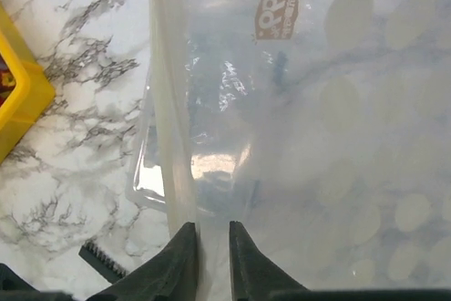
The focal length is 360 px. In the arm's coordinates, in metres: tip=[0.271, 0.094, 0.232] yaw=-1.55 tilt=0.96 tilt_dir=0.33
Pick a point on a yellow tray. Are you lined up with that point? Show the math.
Yellow tray: at (24, 105)
Going straight down, the gripper lands at: (311, 206)
Offset right in the picture ≈ -0.351 m
Offset up in the picture ≈ 0.127 m
Picture right, in the arm's axes = (cos(yaw), sin(yaw)) = (cos(-1.55), sin(-1.55)) = (0.021, -1.000)
Picture up, in the arm's axes = (-sin(yaw), cos(yaw)) = (1.000, 0.021)
Move = offset right · picture right + offset up · picture up = -0.351 · (0.021, -1.000) + 0.127 · (1.000, 0.021) = (0.120, 0.354) m
New position = tip + move = (0.271, 0.094) + (0.120, 0.354) = (0.391, 0.448) m
Length of the move = √(0.120² + 0.354²) = 0.374 m
Lined up (within 0.02 m)? 0.374 ≥ 0.02, so no
